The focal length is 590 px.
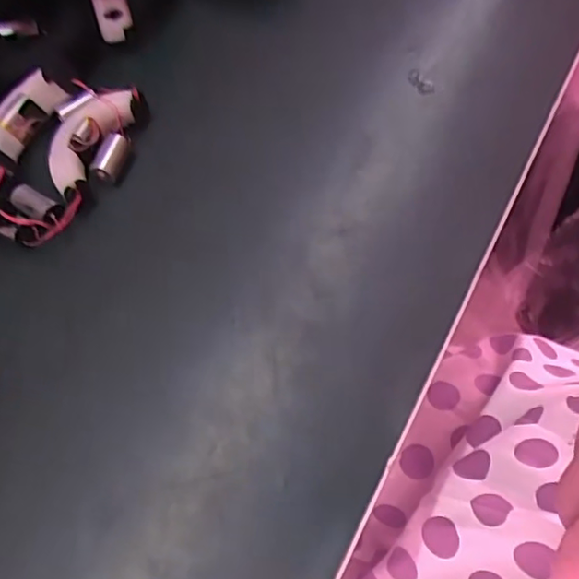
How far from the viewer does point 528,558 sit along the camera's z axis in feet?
0.878

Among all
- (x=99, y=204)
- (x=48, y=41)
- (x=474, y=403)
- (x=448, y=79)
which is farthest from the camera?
(x=448, y=79)

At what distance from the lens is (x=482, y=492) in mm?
300

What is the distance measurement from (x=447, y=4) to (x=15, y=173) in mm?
268

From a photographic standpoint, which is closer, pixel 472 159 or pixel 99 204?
pixel 99 204

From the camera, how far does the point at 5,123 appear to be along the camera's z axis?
0.879ft

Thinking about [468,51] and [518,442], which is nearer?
[518,442]

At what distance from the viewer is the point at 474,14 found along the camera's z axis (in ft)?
1.242

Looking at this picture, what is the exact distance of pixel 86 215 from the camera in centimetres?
26.9

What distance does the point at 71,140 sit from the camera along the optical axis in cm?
26.3

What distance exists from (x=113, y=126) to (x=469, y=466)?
246 millimetres

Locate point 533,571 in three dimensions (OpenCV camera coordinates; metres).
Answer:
(0.114, 0.132, 0.269)

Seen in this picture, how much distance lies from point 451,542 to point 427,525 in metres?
0.016

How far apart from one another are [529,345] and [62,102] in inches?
12.85

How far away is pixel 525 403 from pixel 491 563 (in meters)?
0.096

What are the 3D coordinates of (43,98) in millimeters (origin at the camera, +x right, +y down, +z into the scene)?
(-108, -84, 273)

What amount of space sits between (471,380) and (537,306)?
1.863 feet

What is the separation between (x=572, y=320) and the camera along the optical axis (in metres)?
0.888

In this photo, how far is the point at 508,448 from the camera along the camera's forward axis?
310 millimetres

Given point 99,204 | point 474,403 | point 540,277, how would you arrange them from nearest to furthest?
point 99,204 → point 474,403 → point 540,277

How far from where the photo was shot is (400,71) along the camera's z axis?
39.6 cm

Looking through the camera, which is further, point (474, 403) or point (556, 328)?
point (556, 328)

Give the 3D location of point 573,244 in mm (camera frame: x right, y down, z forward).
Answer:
(422, -67, 868)
